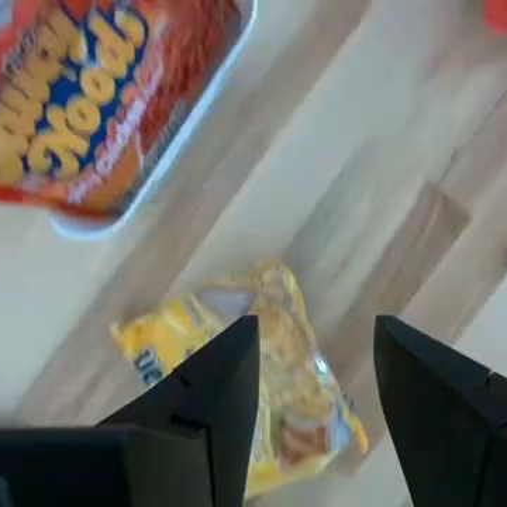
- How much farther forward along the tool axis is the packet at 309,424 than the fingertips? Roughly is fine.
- 12 centimetres
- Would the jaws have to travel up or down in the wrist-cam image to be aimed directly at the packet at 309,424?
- Down
